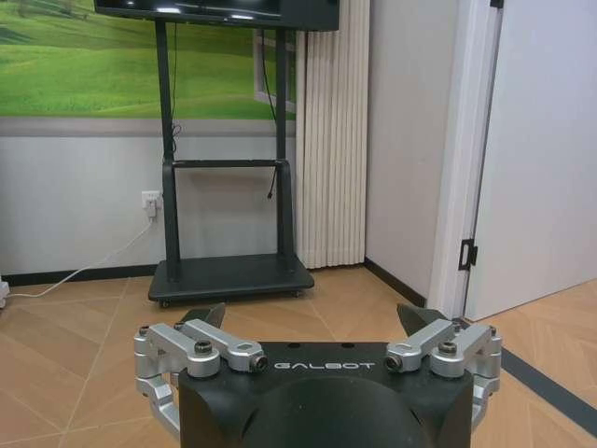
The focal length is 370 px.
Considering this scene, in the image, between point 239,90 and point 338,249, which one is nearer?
point 239,90

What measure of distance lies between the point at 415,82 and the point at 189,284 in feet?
4.14

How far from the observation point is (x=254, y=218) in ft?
6.38

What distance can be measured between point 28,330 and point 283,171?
117.8 cm

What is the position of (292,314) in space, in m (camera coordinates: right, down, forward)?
(-0.007, 0.360, 1.509)

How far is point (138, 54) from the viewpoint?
5.283 feet

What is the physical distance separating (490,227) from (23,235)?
6.646 feet

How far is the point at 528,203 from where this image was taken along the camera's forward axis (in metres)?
1.44

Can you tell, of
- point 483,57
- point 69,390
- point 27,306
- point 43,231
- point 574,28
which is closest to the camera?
point 69,390

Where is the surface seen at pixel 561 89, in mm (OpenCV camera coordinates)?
(1014, -525, 1370)

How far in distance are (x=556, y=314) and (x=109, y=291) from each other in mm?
1954

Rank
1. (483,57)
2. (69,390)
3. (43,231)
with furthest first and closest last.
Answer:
(43,231), (483,57), (69,390)

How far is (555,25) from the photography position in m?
1.28

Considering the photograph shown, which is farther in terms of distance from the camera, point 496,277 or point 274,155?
point 274,155

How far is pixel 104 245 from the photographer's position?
1.78 meters

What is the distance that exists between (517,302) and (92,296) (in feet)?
6.16

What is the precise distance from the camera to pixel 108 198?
1.73 metres

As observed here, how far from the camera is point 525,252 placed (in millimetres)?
1513

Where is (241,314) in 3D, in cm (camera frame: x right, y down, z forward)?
(-21.8, 35.8, 150.2)

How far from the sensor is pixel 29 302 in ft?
5.09

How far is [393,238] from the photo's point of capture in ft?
5.68

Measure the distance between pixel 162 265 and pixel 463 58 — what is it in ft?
4.99
